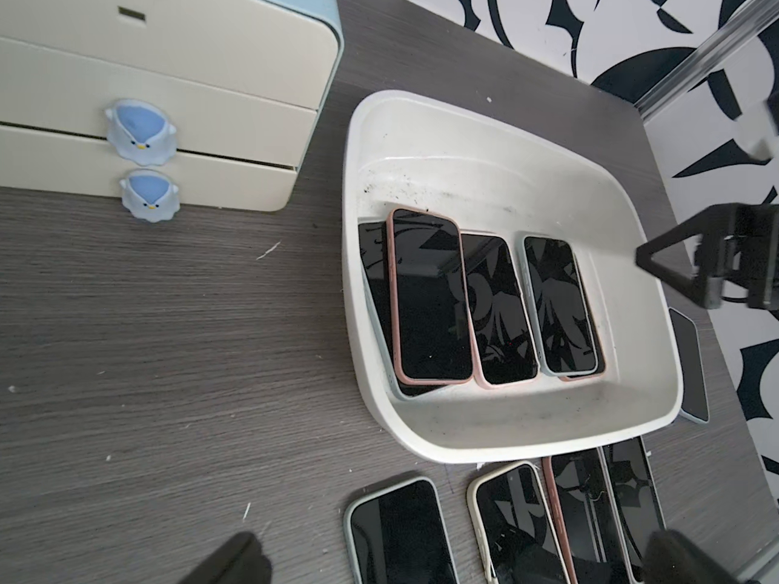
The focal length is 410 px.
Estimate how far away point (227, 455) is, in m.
0.259
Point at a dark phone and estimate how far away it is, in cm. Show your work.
Position in the image: (508, 361)
Edge pixels: (485, 235), (511, 382)
Size in the image = sqrt((511 - 485)**2 + (382 - 235)**2) = 149 px
Actual size ~ 14.4 cm
Depth = focal length * actual size / size in the image = 410 * 14.4 / 149 = 39.6 cm
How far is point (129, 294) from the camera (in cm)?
25.7
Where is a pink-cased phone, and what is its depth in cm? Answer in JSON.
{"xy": [395, 320], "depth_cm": 33.1}
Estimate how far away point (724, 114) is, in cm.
69.3
